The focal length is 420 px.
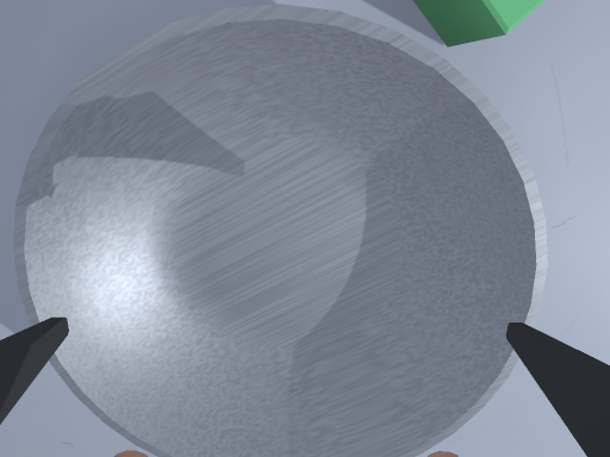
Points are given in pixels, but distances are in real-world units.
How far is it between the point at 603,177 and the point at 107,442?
224 millimetres

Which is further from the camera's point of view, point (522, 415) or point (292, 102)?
point (522, 415)

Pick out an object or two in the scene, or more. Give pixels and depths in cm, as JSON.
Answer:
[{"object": "bowl", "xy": [280, 238], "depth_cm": 14.6}]

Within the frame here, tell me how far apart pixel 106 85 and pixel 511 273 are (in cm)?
12.0

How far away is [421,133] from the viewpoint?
11.8cm

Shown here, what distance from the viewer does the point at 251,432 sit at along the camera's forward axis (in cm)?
15.0

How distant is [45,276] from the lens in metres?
0.121

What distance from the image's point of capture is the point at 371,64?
4.11 inches

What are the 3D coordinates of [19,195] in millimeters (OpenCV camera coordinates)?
(-74, -9, 108)

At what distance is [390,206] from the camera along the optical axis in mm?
141

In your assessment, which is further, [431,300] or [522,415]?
[522,415]

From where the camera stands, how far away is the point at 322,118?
126 mm

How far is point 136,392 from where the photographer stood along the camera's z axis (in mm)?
141

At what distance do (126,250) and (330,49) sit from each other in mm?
91

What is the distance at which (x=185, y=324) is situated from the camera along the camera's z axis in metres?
0.153

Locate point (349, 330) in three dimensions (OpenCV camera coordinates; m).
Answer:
(0.017, 0.039, 0.158)

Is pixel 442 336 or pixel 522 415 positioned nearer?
pixel 442 336

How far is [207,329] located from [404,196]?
8.7 cm
